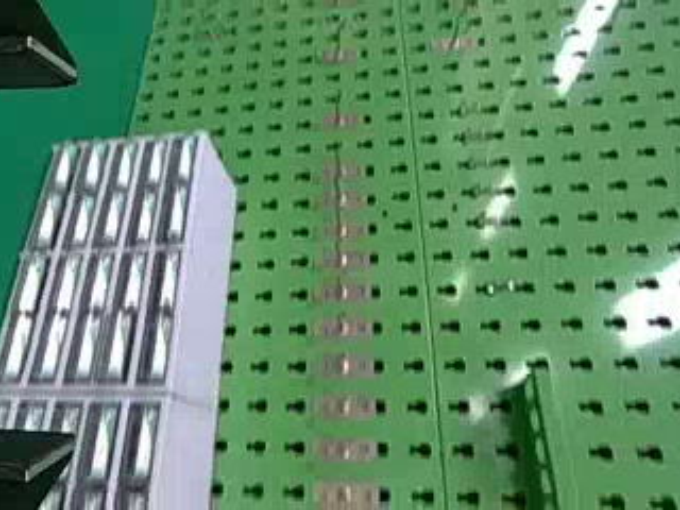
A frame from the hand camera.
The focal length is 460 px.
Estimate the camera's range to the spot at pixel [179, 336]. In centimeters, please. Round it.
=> It's about 48 centimeters away.
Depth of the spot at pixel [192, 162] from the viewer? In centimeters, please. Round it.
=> Estimated at 56 centimeters.
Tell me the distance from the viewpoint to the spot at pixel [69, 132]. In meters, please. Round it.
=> Close to 0.63 meters.
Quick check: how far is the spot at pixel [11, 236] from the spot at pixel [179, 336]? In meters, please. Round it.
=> ~0.25 meters
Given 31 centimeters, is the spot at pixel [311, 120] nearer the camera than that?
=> no
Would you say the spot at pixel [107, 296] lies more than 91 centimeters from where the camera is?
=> no
